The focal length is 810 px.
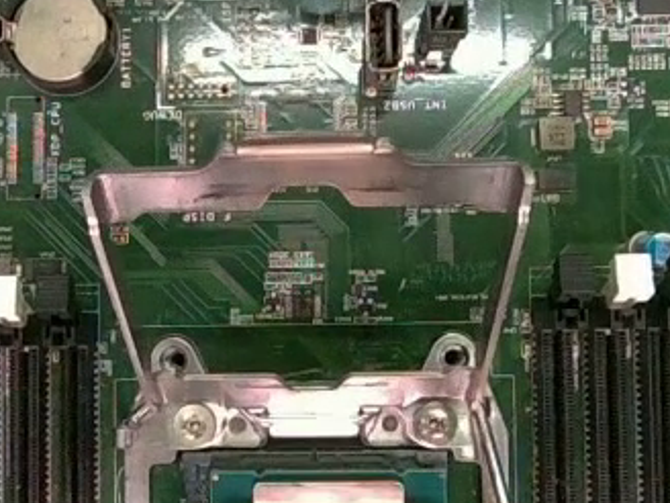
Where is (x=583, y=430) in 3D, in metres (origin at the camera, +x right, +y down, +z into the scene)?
(0.048, 0.035, 0.159)

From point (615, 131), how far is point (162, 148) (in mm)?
92

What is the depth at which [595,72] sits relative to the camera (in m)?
0.168

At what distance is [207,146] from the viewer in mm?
166

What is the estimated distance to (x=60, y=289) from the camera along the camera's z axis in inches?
5.75

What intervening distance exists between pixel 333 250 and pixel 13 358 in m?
0.068

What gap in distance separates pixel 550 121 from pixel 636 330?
0.145 feet

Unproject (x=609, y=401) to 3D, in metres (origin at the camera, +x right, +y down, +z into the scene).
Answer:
(0.053, 0.029, 0.159)

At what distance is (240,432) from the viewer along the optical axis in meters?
0.156

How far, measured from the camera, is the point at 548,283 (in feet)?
0.534

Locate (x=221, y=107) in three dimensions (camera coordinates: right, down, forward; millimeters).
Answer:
(-23, -29, 167)

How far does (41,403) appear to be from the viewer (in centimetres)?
15.7

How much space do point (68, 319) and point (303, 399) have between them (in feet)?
0.156

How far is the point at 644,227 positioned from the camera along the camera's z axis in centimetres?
16.5

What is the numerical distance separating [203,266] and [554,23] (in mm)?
87

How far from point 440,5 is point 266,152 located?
0.226 ft

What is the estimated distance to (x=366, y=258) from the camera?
16.4cm

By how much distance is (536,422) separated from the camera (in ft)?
0.523
